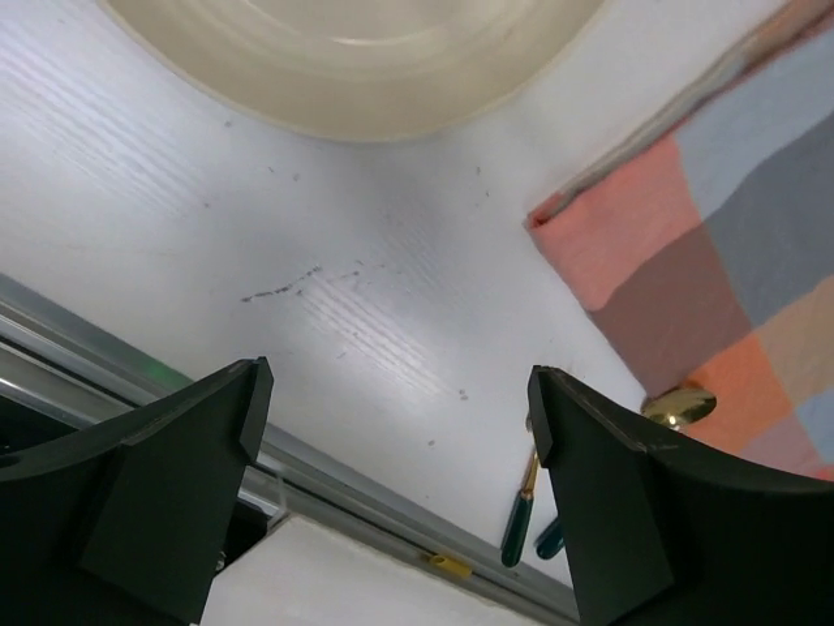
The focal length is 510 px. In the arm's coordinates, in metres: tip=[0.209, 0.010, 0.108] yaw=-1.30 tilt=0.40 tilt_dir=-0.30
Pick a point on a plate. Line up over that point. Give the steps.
Plate: at (360, 71)
Spot straight below the gripper: (355, 242)
Error right in the picture ~ 0.005 m
Error up in the picture ~ 0.072 m
Picture right, in the arm's axes = (cos(yaw), sin(yaw)) = (cos(-1.30), sin(-1.30)) = (0.267, -0.964)
Picture up, in the arm's axes = (-sin(yaw), cos(yaw)) = (0.964, 0.267)
Move = error right * picture right + error up * picture up = 0.005 * (0.267, -0.964) + 0.072 * (0.964, 0.267) = (0.071, 0.014) m
New position = tip + move = (0.209, 0.010) + (0.071, 0.014) = (0.280, 0.024) m
Distance to move = sqrt(0.071**2 + 0.014**2) = 0.072 m
Lined up before the move (within 0.02 m)? 0.072 >= 0.02, so no
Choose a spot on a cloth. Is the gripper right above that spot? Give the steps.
Cloth: at (696, 253)
Spot straight below the gripper: (355, 242)
Error right in the picture ~ 0.177 m
Error up in the picture ~ -0.019 m
Picture right, in the arm's axes = (cos(yaw), sin(yaw)) = (cos(-1.30), sin(-1.30)) = (0.267, -0.964)
Picture up, in the arm's axes = (-sin(yaw), cos(yaw)) = (0.964, 0.267)
Move = error right * picture right + error up * picture up = 0.177 * (0.267, -0.964) + (-0.019) * (0.964, 0.267) = (0.029, -0.176) m
New position = tip + move = (0.209, 0.010) + (0.029, -0.176) = (0.238, -0.166) m
Distance to move = sqrt(0.029**2 + (-0.176)**2) = 0.178 m
Lined up (within 0.02 m)? 0.178 >= 0.02, so no
